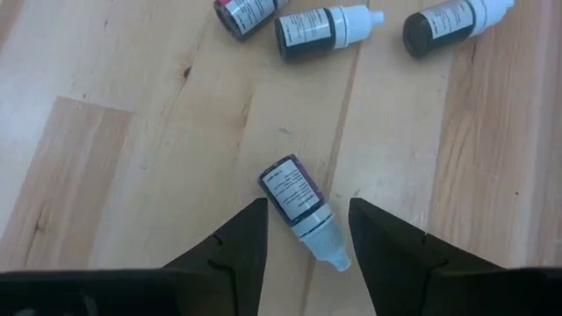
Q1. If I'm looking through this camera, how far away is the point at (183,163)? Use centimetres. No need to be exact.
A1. 13 centimetres

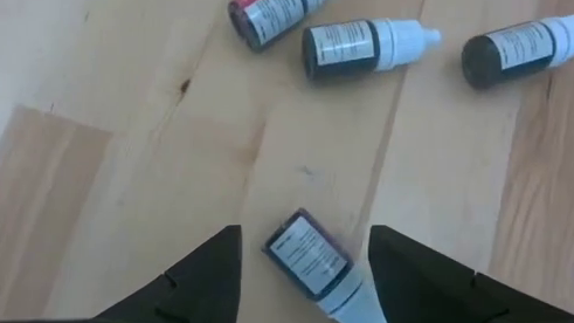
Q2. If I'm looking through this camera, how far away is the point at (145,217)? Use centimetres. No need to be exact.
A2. 13 centimetres

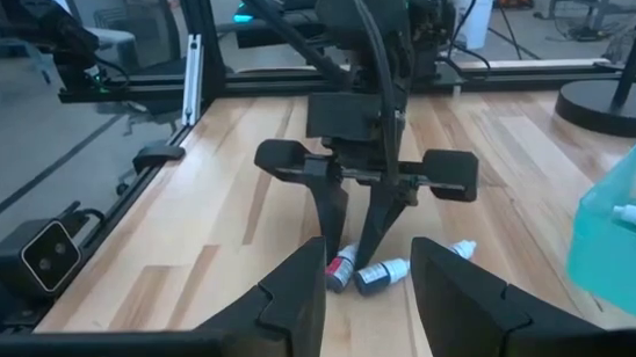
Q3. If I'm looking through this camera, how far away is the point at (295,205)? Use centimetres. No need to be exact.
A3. 39 centimetres

